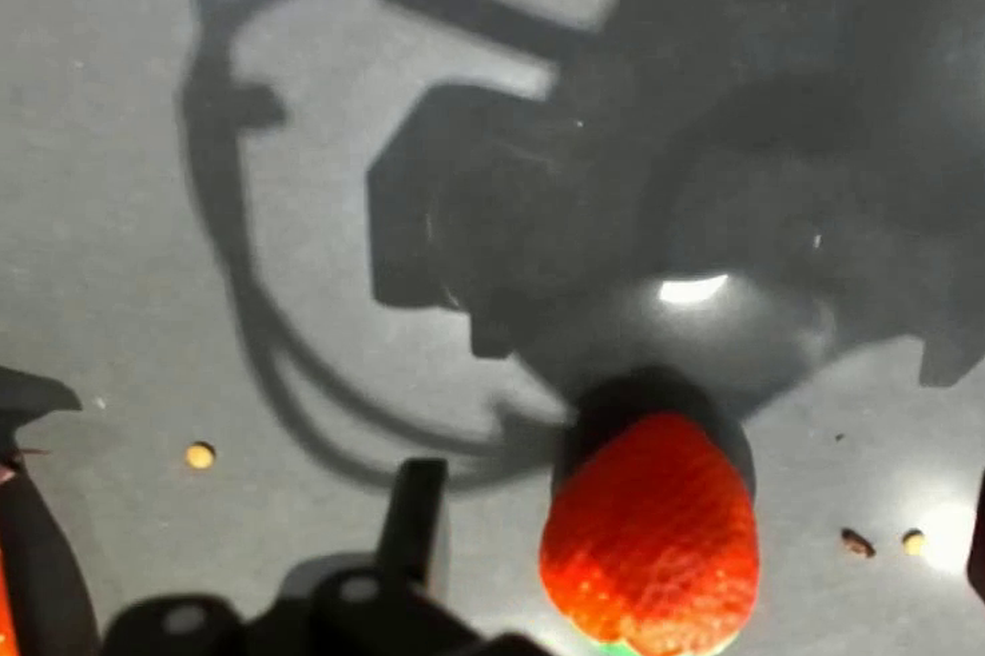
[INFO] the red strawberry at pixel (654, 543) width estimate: 0.045 metres
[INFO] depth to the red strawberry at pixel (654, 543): 0.184 metres
